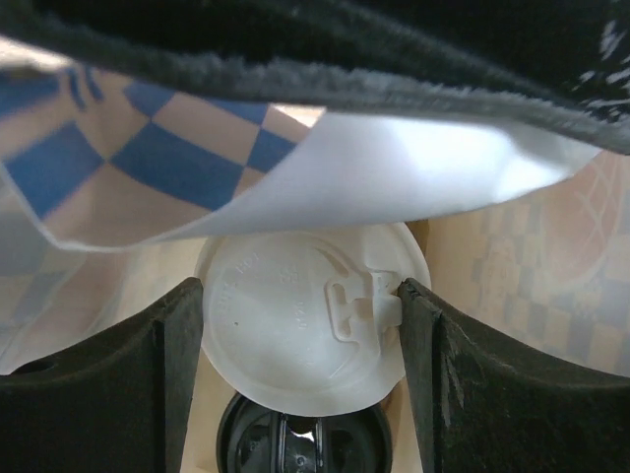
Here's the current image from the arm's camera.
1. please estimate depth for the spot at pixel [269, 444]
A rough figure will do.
approx. 7 inches
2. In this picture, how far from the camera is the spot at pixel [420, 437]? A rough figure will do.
approx. 5 inches
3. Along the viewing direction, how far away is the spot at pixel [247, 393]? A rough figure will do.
approx. 6 inches
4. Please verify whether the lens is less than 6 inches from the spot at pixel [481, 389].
yes
